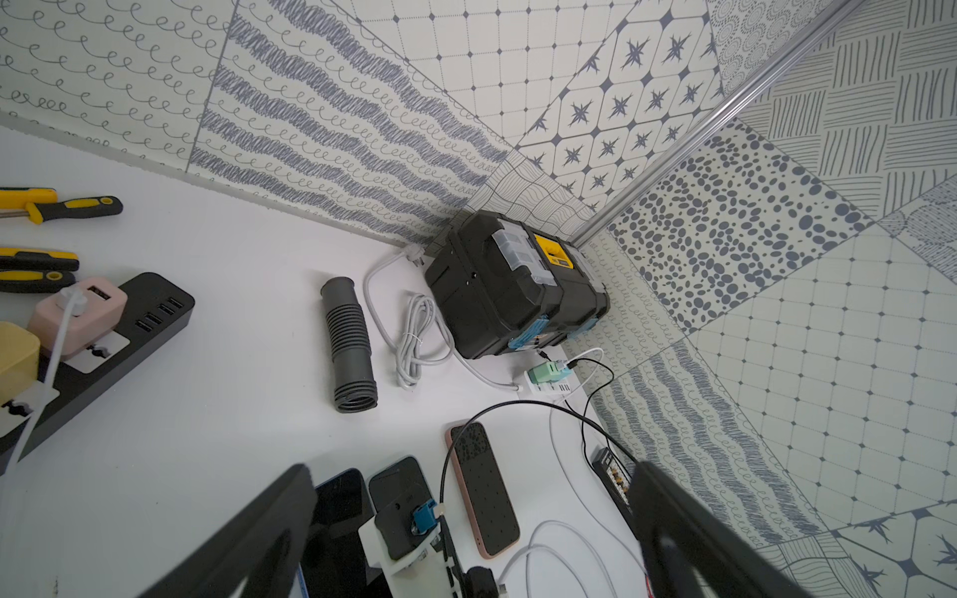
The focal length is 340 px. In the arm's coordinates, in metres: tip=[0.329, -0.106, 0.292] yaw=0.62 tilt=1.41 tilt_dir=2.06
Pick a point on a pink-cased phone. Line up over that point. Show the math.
Pink-cased phone: pixel (481, 491)
Spot straight below the gripper: below the image
Error right in the image ≈ 0.223 m
Error up in the image ≈ 0.135 m
Image right, in the arm's axes = (cos(yaw), sin(yaw)) = (cos(0.62), sin(0.62)) = (0.814, 0.581)
Image up, in the arm's axes = (-sin(yaw), cos(yaw)) = (-0.581, 0.814)
Move = error right × image right + error up × image up = 0.223 × (0.814, 0.581) + 0.135 × (-0.581, 0.814) = (0.103, 0.239) m
New position = tip + move = (0.329, -0.106) + (0.103, 0.239) = (0.432, 0.133) m
Length of the move = √(0.103² + 0.239²) = 0.260 m
Lined up before moving (within 0.02 m)? 0.260 ≥ 0.02, so no
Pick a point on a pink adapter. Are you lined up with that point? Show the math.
Pink adapter: pixel (87, 310)
Spot straight below the gripper: below the image
Error right in the image ≈ -0.164 m
Error up in the image ≈ 0.120 m
Image right, in the arm's axes = (cos(yaw), sin(yaw)) = (cos(0.62), sin(0.62)) = (0.814, 0.581)
Image up, in the arm's axes = (-sin(yaw), cos(yaw)) = (-0.581, 0.814)
Move = error right × image right + error up × image up = -0.164 × (0.814, 0.581) + 0.120 × (-0.581, 0.814) = (-0.203, 0.002) m
New position = tip + move = (0.329, -0.106) + (-0.203, 0.002) = (0.126, -0.104) m
Length of the move = √((-0.203)² + 0.002²) = 0.203 m
Lined up (within 0.02 m)? 0.203 ≥ 0.02, so no
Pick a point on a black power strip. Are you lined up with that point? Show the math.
Black power strip: pixel (129, 320)
Spot straight below the gripper: below the image
Error right in the image ≈ -0.157 m
Error up in the image ≈ 0.150 m
Image right, in the arm's axes = (cos(yaw), sin(yaw)) = (cos(0.62), sin(0.62)) = (0.814, 0.581)
Image up, in the arm's axes = (-sin(yaw), cos(yaw)) = (-0.581, 0.814)
Move = error right × image right + error up × image up = -0.157 × (0.814, 0.581) + 0.150 × (-0.581, 0.814) = (-0.215, 0.031) m
New position = tip + move = (0.329, -0.106) + (-0.215, 0.031) = (0.114, -0.075) m
Length of the move = √((-0.215)² + 0.031²) = 0.217 m
Lined up (within 0.02 m)? 0.217 ≥ 0.02, so no
